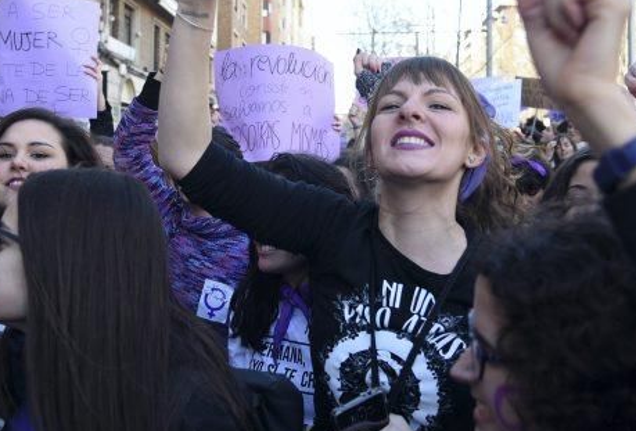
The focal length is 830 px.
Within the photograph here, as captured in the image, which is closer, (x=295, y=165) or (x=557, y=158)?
(x=295, y=165)

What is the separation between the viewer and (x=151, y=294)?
176cm

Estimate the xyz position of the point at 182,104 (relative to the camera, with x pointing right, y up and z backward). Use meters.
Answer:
(-0.32, 0.27, -1.98)

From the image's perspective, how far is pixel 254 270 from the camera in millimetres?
2914

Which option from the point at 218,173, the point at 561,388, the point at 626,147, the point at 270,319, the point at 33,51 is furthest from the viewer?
the point at 33,51

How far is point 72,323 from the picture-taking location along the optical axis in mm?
1714

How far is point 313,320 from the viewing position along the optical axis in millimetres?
2135

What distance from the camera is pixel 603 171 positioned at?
1.00 meters

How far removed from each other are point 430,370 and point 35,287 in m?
0.91

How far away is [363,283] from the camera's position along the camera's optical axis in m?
2.08

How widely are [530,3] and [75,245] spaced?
3.46ft

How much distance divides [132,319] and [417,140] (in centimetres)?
92

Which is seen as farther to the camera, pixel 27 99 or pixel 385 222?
pixel 27 99

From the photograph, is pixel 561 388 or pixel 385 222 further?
pixel 385 222

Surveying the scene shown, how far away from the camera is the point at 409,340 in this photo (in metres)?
2.01

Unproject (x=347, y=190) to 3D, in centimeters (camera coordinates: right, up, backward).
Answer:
(12, 10, -329)

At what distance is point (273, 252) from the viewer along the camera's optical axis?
2.76 metres

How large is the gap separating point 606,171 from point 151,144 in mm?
2377

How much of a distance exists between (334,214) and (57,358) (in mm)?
811

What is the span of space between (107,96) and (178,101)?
78.0 ft

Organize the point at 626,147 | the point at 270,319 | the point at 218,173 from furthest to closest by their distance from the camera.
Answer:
the point at 270,319 → the point at 218,173 → the point at 626,147

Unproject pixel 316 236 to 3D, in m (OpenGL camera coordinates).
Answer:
(0.00, -0.05, -2.17)

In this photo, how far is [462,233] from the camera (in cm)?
227
